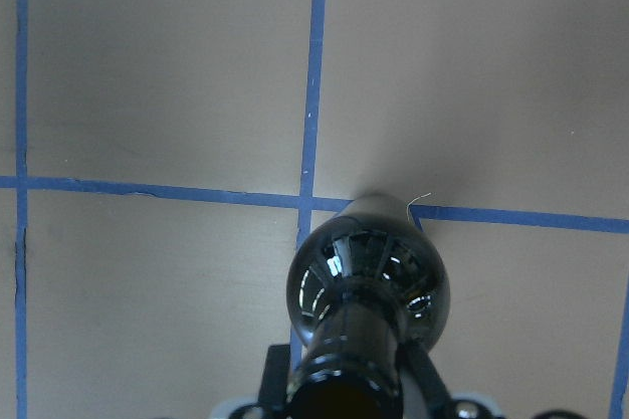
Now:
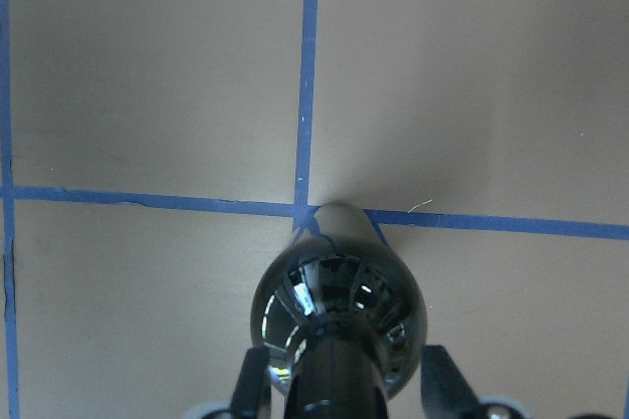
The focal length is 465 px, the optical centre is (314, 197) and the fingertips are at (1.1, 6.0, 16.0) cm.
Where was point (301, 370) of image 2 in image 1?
[323, 329]
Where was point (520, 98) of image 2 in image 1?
[518, 98]
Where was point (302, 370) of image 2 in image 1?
[324, 329]
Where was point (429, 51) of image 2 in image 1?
[433, 52]
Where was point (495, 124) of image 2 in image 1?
[495, 121]
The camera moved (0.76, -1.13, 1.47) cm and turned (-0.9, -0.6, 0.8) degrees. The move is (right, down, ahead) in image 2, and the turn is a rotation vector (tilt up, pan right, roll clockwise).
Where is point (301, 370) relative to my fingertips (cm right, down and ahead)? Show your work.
In image 1: (323, 329)
Lens distortion: small
Corrected for the turn = (323, 329) rotated by (0.9, 0.6, -0.8) degrees = (330, 321)
Parallax in y = 321 − 370 = -49 px
Pixels from centre = 321 − 197 = 124 px
Depth = (focal length × move down − pixels from centre × move ahead) ÷ parallax = (465 × (-1.13) − 124 × 1.47) ÷ (-49) = (-525.45 − 182.28) ÷ (-49) = -707.73 ÷ (-49) = 14.4 cm
Right of the camera = (x − centre x) × depth ÷ focal length = (301 − 314) × 14.4 ÷ 465 = -0.4 cm
Down from the camera = (y − centre y) × depth ÷ focal length = (370 − 197) × 14.4 ÷ 465 = 5.4 cm
Offset = (right, down, depth) − fingertips = (-0.4, 5.4, 14.4) − (1.1, 6.0, 16.0) = (-1.5, -0.6, -1.6) cm
Between the fingers? yes
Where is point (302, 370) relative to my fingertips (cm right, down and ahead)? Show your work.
In image 1: (324, 329)
Lens distortion: small
Corrected for the turn = (324, 329) rotated by (0.9, 0.6, -0.8) degrees = (331, 321)
Parallax in y = 321 − 370 = -49 px
Pixels from centre = 321 − 197 = 124 px
Depth = (focal length × move down − pixels from centre × move ahead) ÷ parallax = (465 × (-1.13) − 124 × 1.47) ÷ (-49) = (-525.45 − 182.28) ÷ (-49) = -707.73 ÷ (-49) = 14.4 cm
Right of the camera = (x − centre x) × depth ÷ focal length = (302 − 314) × 14.4 ÷ 465 = -0.4 cm
Down from the camera = (y − centre y) × depth ÷ focal length = (370 − 197) × 14.4 ÷ 465 = 5.4 cm
Offset = (right, down, depth) − fingertips = (-0.4, 5.4, 14.4) − (1.1, 6.0, 16.0) = (-1.5, -0.6, -1.6) cm
Between the fingers? yes
